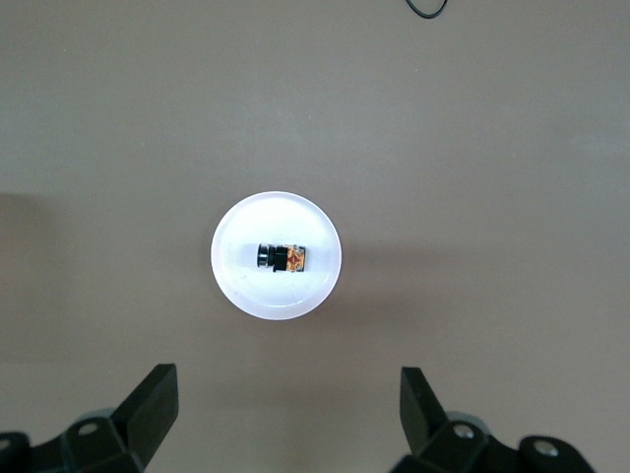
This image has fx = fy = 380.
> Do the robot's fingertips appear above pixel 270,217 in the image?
No.
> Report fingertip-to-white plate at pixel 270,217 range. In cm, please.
39.7 cm.
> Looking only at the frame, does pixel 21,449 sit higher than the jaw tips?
No.
